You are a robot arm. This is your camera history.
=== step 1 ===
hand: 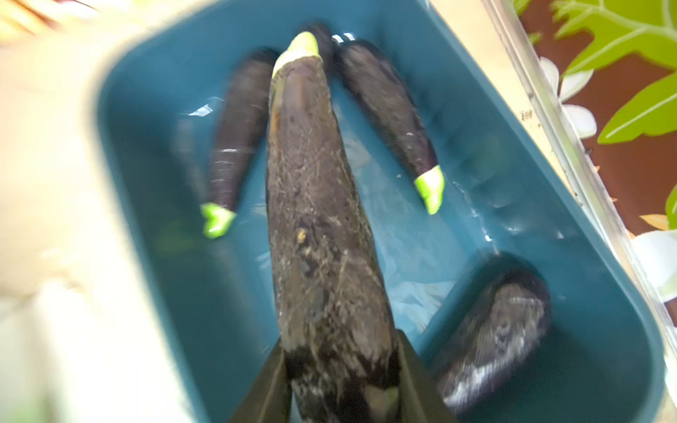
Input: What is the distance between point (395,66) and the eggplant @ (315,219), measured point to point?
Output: Just about 0.218m.
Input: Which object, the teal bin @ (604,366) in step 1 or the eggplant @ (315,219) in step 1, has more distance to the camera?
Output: My answer is the teal bin.
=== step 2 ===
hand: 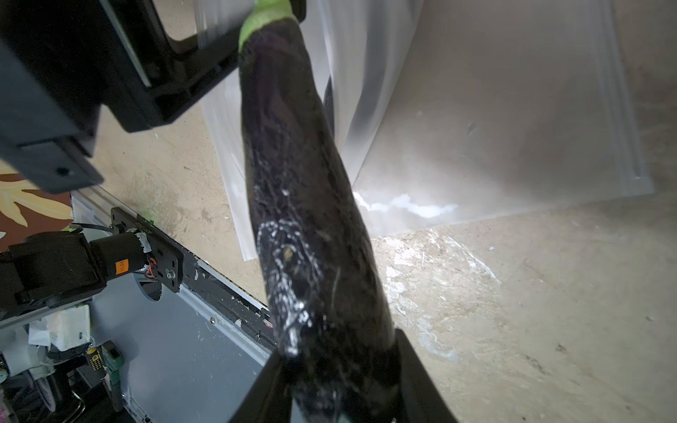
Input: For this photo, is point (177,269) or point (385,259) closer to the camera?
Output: Point (385,259) sits closer.
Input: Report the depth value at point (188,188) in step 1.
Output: It's about 0.202m away.
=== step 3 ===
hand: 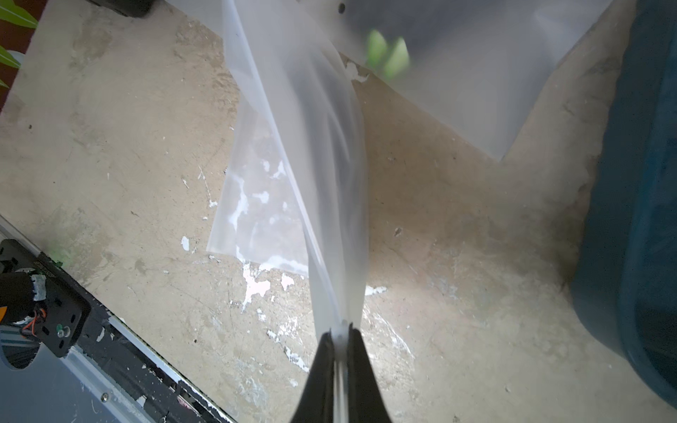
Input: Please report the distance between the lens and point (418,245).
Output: Roughly 0.232m.
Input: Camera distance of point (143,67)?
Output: Close to 0.336m.
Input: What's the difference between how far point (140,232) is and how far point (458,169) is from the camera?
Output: Depth difference is 0.084m.
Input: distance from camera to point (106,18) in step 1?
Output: 0.294m or so.
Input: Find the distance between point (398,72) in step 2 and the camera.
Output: Approximately 0.183m.
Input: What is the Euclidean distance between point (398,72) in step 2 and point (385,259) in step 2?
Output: ~0.147m
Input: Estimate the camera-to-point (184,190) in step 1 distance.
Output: Looks like 0.197m.
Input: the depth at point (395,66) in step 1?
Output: 0.231m from the camera.
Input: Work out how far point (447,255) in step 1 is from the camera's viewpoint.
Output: It's roughly 0.208m from the lens.
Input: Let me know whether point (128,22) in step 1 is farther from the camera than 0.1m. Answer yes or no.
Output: Yes
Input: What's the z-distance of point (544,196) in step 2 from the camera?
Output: I'd estimate 0.159m.
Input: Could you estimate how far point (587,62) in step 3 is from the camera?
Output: Estimated at 0.212m.
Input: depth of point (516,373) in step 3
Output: 0.205m.
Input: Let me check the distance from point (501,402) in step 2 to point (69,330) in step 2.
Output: Looks like 0.872m.
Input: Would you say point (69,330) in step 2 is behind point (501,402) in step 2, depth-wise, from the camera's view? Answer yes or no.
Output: Yes
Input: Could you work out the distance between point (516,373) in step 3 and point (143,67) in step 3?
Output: ~0.551m
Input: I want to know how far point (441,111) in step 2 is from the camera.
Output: About 0.176m from the camera.
